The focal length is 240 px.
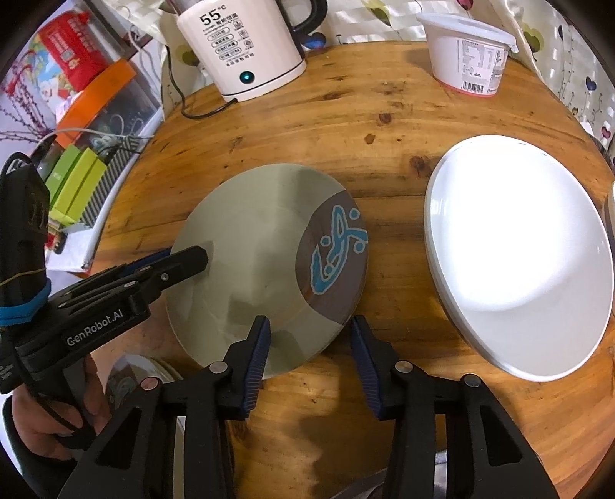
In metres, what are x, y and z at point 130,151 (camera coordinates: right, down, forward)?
(-0.388, -0.240, 0.370)

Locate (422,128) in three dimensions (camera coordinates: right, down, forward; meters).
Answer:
(0.101, -0.116, 0.166)

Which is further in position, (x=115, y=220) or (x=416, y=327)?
(x=115, y=220)

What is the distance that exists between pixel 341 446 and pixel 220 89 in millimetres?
432

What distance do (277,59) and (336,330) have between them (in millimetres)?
330

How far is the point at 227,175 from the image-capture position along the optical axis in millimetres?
211

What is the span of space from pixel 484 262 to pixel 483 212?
23 mm

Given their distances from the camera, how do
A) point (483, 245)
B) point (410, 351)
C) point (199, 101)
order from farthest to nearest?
point (199, 101) → point (410, 351) → point (483, 245)

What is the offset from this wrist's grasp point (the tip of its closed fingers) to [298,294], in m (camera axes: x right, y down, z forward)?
(-0.006, -0.017, 0.006)

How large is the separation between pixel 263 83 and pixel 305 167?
0.210m

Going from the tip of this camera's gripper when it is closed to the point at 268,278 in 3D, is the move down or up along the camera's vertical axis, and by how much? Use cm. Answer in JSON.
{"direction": "up", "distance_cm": 2.5}

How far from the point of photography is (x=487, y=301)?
79 mm

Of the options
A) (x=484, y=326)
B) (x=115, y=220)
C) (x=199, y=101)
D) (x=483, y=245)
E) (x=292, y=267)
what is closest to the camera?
(x=484, y=326)

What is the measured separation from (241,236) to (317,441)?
144mm

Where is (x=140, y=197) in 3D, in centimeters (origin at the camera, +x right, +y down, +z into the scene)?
(-23.6, -8.9, 26.5)

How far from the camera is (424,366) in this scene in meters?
0.108

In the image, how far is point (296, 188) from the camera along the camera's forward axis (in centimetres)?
15.7

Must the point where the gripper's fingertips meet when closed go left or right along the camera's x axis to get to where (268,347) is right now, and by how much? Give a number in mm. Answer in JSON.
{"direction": "left", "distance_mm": 20}

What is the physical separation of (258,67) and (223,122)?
9.1 centimetres

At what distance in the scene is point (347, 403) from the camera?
11.3 cm

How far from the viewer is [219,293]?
0.500ft

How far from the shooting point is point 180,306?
0.149 metres

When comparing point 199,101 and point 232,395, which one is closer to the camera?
point 232,395

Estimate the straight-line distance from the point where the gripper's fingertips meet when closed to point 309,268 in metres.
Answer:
0.033

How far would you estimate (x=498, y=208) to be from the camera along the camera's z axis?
85mm

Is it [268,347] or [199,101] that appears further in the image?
[199,101]

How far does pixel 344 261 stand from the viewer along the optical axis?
125mm
